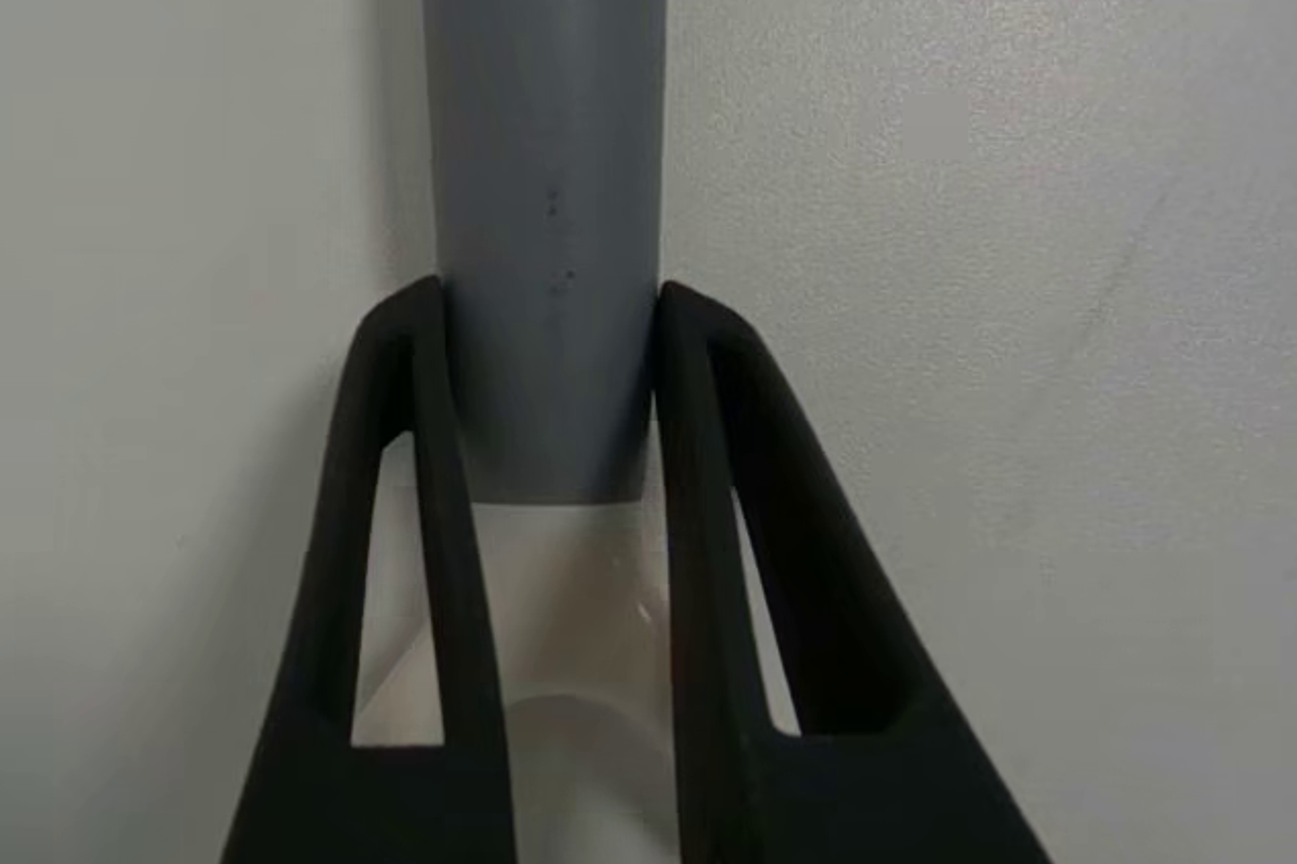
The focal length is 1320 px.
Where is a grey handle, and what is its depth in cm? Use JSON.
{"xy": [540, 48], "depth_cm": 11.5}
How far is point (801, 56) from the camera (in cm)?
14.2
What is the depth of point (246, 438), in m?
0.141
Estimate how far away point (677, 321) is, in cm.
12.2
